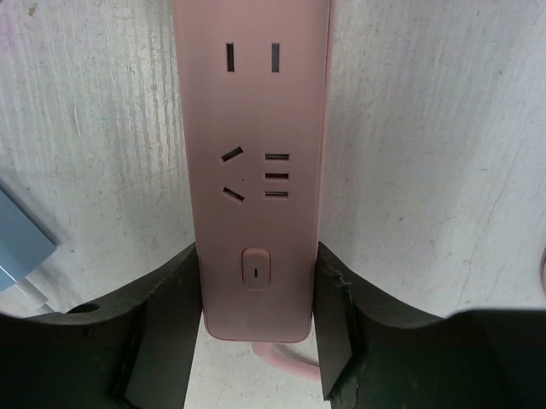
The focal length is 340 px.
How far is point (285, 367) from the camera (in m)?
0.183
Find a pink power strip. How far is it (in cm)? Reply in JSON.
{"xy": [252, 55], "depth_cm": 9.2}
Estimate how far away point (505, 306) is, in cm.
16.6
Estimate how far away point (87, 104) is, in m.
0.125
